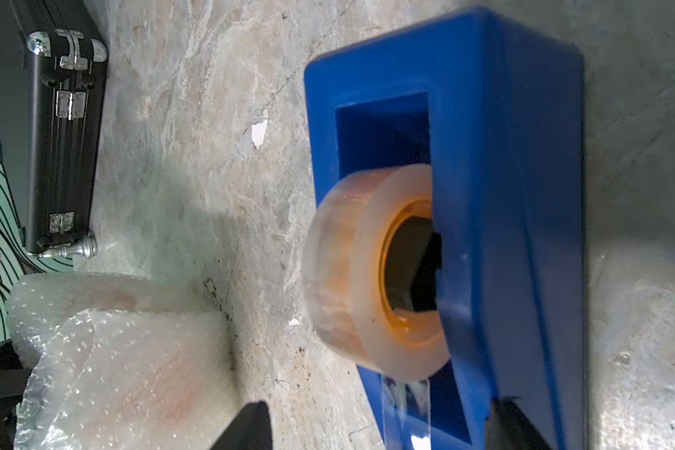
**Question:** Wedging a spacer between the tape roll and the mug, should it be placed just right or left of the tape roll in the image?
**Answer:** left

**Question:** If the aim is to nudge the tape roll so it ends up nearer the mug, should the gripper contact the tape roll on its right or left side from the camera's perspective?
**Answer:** right

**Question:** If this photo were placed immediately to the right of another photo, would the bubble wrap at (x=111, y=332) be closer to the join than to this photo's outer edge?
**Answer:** yes

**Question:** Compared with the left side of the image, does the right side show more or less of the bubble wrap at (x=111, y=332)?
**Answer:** less

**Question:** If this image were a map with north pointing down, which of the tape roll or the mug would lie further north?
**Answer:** the mug

